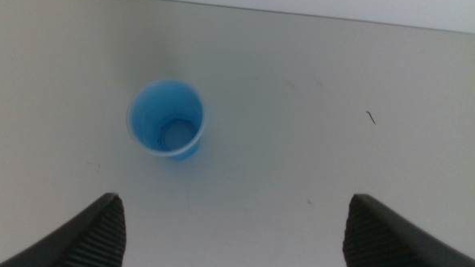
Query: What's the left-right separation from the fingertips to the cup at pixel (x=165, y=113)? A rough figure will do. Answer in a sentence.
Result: I need to move sideways to line up with the cup at pixel (x=165, y=113), and the move is 6 cm to the left.
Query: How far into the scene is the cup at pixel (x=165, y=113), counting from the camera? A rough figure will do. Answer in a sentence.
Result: The estimated depth of the cup at pixel (x=165, y=113) from the camera is 39 cm.
